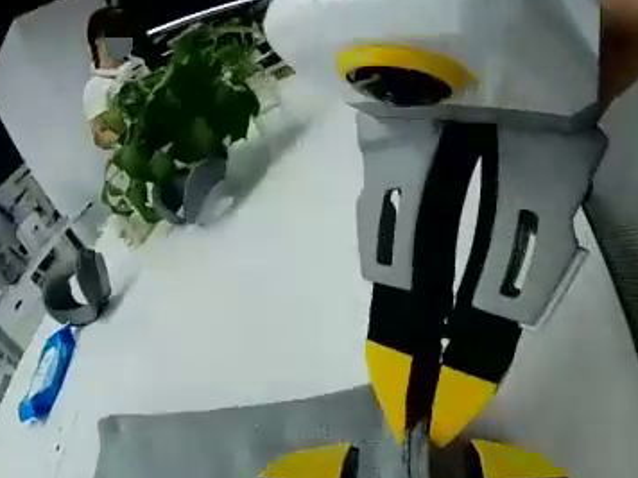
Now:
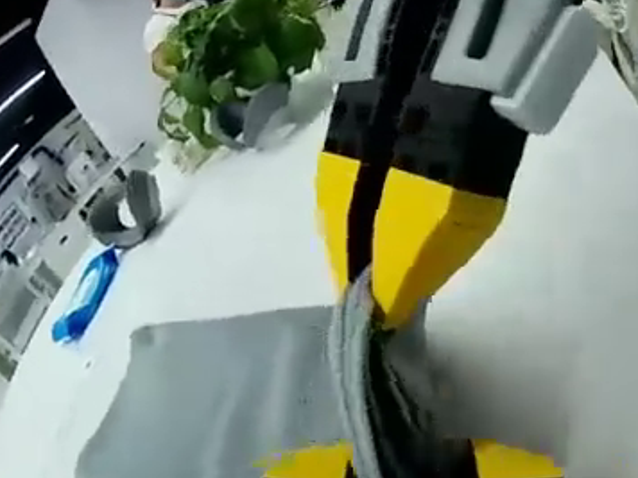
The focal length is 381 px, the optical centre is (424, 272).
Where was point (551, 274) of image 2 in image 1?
hidden
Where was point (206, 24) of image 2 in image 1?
[145, 95]
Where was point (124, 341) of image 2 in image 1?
[91, 428]
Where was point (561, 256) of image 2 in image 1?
hidden
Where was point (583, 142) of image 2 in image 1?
hidden
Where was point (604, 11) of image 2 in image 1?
hidden
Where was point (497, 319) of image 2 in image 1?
hidden
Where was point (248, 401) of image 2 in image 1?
out of view
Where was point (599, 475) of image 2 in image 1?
out of view
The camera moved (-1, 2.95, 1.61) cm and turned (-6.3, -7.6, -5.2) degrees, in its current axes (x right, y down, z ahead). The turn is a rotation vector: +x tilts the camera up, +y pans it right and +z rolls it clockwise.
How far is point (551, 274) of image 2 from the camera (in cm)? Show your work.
Match in image 1: hidden, so can't triangulate
Depth by eye: about 19.8 cm
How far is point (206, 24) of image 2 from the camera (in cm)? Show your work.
Match in image 1: (145, 95)
Lens distortion: too large to triangulate
Depth by eye: about 43.9 cm
